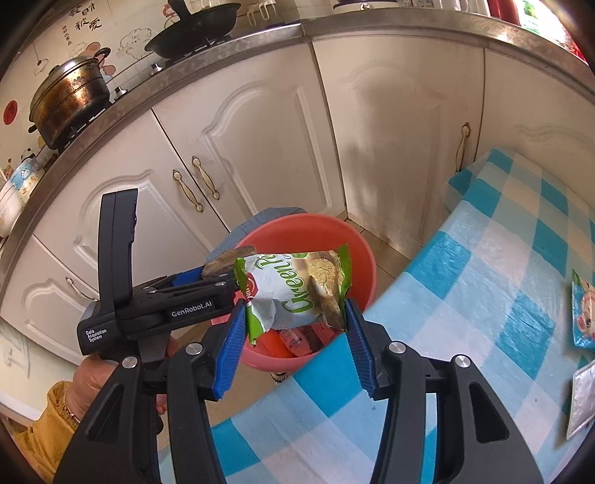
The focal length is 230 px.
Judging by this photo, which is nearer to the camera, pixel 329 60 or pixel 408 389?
pixel 408 389

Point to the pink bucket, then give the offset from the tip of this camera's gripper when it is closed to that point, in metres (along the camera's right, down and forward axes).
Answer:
(335, 231), offset (0.050, -0.058, 0.197)

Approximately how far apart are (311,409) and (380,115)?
0.548m

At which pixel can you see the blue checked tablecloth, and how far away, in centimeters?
(483, 268), 14.4 centimeters

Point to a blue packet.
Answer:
[582,313]

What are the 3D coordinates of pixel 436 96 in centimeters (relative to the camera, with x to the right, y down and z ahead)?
(25.0, -27.4, 29.6)

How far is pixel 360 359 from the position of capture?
0.273ft

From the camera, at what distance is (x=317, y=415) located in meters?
0.117

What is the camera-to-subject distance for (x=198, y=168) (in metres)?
0.458

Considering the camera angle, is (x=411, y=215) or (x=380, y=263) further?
(x=380, y=263)

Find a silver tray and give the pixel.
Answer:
[584, 402]

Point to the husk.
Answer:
[227, 261]

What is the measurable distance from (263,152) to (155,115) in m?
0.287

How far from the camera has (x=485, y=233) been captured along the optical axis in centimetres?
16.2

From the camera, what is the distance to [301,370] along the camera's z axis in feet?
0.456

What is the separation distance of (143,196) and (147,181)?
3.6 cm

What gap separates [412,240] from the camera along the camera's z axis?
0.651 metres

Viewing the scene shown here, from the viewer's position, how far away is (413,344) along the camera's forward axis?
0.427ft

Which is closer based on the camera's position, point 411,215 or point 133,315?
point 133,315

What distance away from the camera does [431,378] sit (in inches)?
2.39

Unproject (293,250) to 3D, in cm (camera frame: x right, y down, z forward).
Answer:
(-0.9, 0.5, 38.5)

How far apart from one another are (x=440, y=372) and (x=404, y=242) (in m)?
0.700
